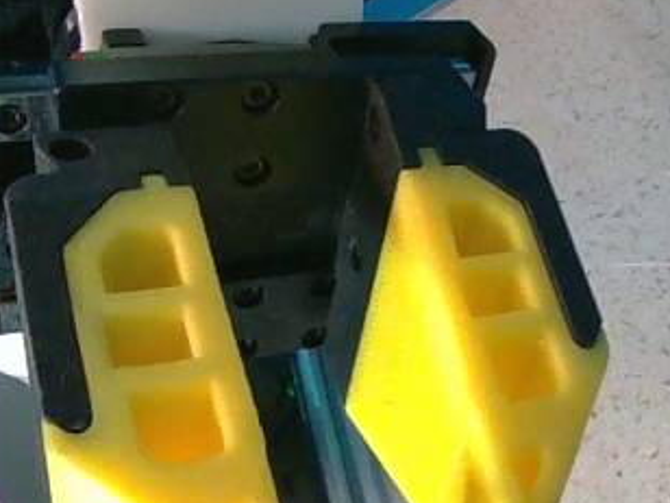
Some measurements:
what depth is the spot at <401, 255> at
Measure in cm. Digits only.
13.7
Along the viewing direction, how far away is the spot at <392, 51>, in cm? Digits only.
16.0
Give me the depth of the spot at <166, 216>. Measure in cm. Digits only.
12.1
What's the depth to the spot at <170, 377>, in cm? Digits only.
10.9
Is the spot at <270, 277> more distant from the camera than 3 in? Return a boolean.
true
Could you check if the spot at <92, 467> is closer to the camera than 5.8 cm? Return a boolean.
false
